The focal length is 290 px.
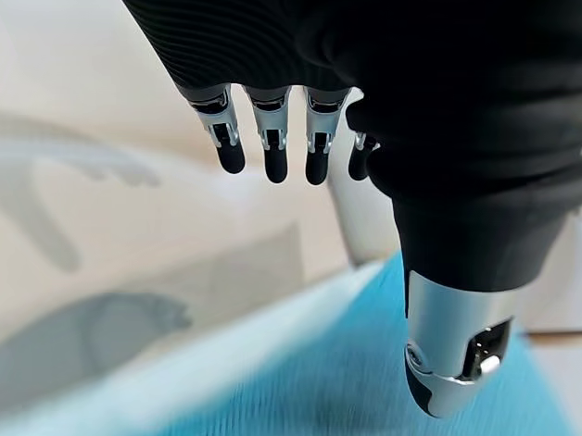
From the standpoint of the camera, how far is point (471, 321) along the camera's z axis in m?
0.075

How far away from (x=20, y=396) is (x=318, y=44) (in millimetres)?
222

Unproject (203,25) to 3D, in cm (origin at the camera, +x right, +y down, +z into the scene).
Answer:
(-2.2, -4.8, 7.6)

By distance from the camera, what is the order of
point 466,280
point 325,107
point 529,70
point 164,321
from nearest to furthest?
1. point 529,70
2. point 466,280
3. point 325,107
4. point 164,321

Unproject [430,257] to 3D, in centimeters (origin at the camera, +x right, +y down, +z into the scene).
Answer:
(3.2, 0.9, 6.6)

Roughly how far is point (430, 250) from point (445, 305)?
21 millimetres

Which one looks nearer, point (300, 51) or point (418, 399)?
point (300, 51)

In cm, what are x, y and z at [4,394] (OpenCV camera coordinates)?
(-15.3, 9.5, 14.9)

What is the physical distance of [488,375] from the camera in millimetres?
86

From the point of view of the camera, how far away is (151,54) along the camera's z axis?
27.2 centimetres

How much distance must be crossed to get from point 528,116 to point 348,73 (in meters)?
0.034

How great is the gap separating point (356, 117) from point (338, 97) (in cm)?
7.5

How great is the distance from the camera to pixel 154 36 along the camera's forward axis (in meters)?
0.082

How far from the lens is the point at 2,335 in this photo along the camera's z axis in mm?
156

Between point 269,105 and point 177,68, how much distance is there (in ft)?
0.190

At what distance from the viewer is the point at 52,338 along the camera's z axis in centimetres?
17.0

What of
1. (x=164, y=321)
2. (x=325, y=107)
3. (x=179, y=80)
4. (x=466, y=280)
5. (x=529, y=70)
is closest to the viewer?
(x=529, y=70)

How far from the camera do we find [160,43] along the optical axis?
0.084 meters

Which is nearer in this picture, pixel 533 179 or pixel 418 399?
pixel 533 179

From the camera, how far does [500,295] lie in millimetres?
65

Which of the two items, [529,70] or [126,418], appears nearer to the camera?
[529,70]

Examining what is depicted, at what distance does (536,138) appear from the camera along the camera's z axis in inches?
1.79

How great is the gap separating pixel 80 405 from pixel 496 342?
0.577 ft
